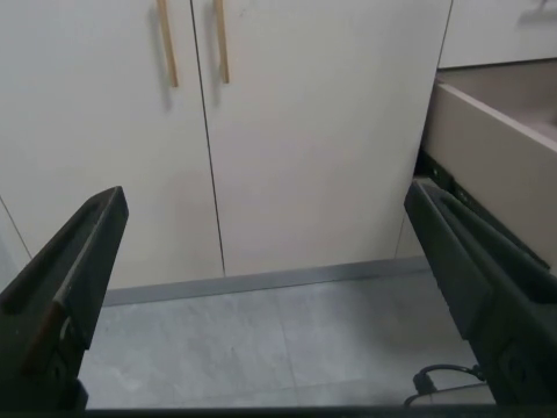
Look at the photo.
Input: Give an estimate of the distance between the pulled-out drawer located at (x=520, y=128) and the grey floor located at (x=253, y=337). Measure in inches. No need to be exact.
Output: Just about 26 in.
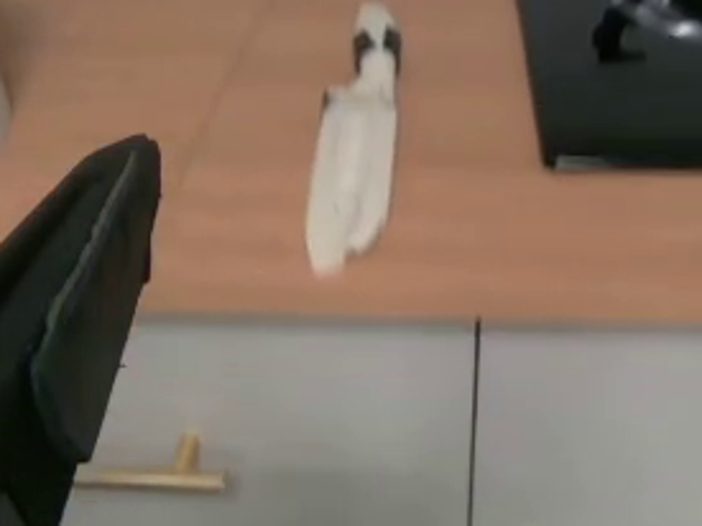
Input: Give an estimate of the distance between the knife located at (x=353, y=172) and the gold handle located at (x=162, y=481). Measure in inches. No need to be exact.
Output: Just about 9 in.
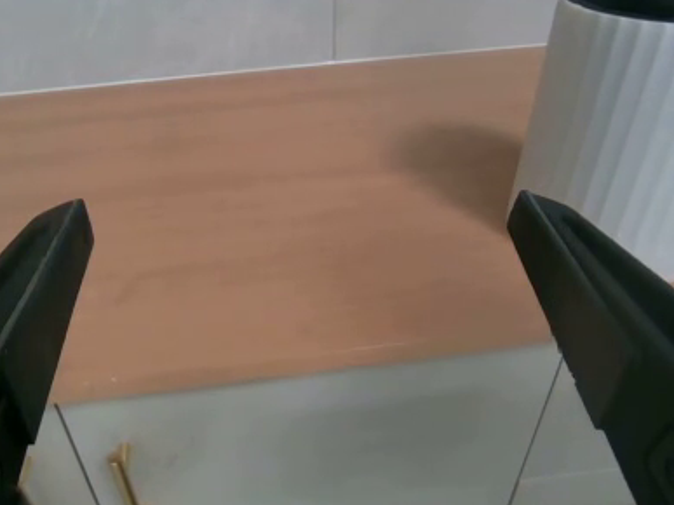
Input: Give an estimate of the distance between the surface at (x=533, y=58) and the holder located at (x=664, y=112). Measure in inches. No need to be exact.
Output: Just about 23 in.
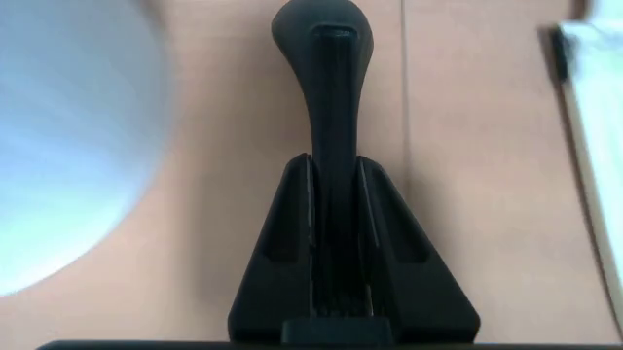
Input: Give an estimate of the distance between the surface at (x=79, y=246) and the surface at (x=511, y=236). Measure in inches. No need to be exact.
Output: Just about 8 in.
